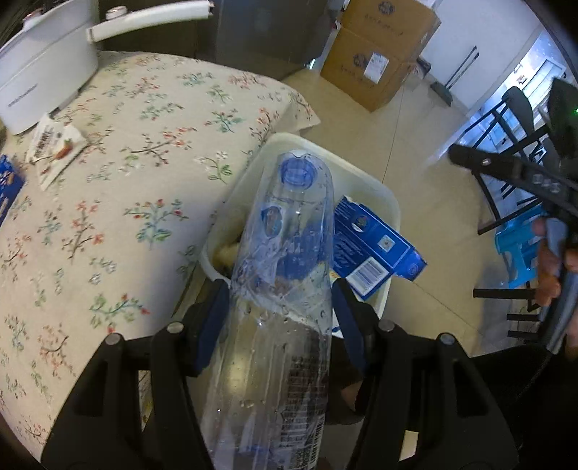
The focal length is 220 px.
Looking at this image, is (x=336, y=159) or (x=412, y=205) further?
(x=412, y=205)

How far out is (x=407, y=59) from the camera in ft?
1.959

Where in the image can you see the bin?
[392,206]

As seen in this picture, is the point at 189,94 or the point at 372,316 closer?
the point at 372,316

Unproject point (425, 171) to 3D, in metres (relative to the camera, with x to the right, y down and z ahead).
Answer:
(0.637, -0.246, 0.802)

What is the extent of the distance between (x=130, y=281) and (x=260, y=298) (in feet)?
0.366

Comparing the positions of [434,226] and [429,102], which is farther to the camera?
[429,102]

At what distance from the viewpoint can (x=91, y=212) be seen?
14.7cm

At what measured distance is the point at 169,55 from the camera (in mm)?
263

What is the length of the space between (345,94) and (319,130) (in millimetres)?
380

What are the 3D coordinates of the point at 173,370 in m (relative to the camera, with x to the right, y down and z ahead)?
(-0.033, 0.044, 0.052)

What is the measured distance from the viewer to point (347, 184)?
1.067 ft

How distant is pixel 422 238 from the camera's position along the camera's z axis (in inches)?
25.40

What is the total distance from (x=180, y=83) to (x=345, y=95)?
0.882 meters

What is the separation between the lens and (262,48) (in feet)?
1.590

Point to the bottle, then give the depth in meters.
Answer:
(285,253), 0.108 meters

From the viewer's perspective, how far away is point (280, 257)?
0.107 m

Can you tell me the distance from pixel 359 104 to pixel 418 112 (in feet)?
1.954

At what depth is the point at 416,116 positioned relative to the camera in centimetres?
103.2
